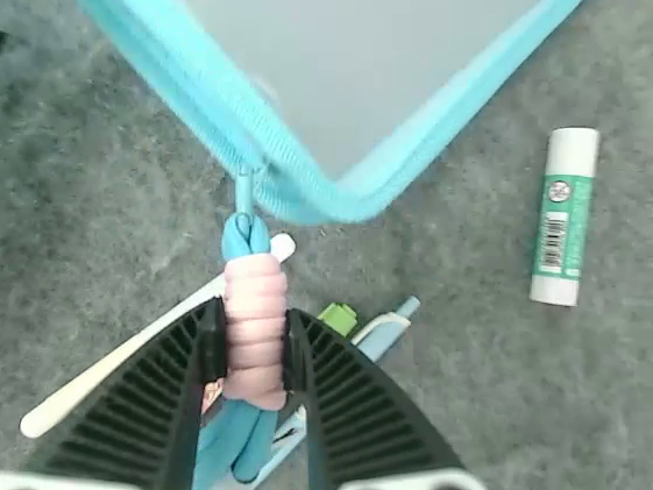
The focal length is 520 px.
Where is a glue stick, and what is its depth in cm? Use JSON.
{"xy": [562, 215], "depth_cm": 24.0}
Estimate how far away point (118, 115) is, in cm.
23.3
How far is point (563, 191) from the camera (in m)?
0.240
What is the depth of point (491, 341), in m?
0.254
